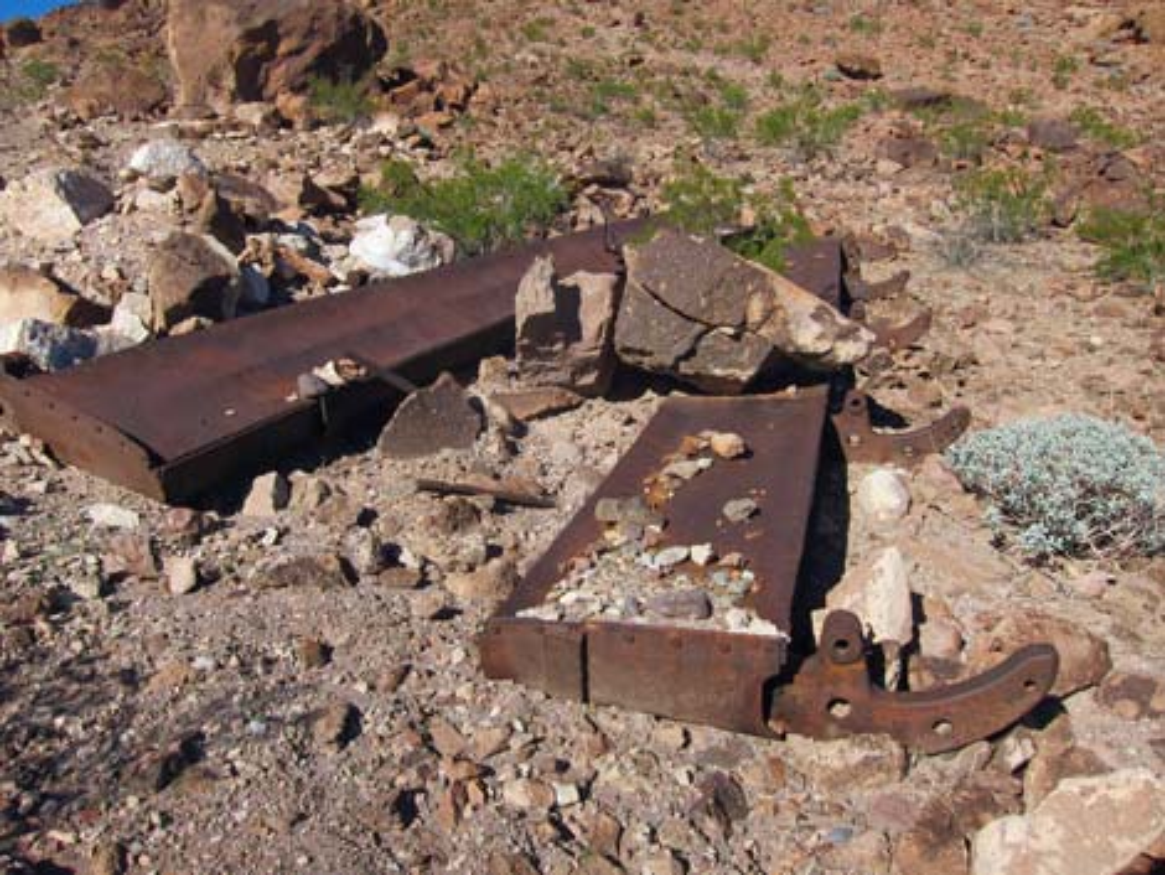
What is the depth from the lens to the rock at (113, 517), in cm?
334.6
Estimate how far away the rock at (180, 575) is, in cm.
307.7
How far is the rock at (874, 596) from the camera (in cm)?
285.2
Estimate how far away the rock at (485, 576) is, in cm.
318.0
